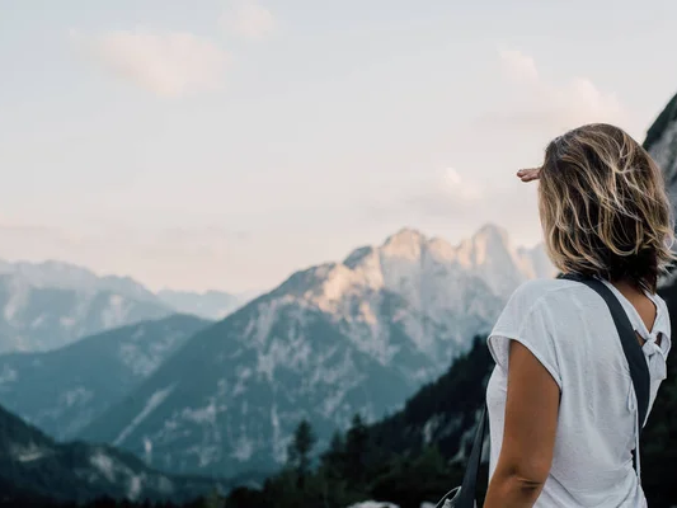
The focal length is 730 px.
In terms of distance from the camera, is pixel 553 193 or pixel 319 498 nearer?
pixel 553 193

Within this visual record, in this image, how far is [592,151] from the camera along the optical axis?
328 centimetres

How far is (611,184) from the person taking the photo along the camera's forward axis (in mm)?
3198

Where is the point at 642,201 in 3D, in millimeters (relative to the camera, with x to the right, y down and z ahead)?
(1358, -236, 3269)

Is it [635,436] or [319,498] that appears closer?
[635,436]

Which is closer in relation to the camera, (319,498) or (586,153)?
(586,153)

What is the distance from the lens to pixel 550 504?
3.12 meters

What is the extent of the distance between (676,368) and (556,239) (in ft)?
232

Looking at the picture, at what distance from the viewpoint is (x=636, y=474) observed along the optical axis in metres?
3.35

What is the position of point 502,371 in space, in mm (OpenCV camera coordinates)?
(699, 501, 3120)

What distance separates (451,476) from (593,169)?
207 ft

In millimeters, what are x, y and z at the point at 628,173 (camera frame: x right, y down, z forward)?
(1282, -357, 3234)

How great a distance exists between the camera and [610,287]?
3.23m

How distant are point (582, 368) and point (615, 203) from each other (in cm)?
75

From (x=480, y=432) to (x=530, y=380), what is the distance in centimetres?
41

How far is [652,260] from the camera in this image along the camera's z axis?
3.40 m

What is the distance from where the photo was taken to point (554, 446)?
306cm

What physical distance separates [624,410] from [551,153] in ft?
3.93

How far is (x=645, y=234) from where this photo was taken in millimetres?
3309

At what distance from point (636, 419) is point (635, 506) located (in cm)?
42

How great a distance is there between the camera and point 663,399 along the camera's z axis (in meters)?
55.6
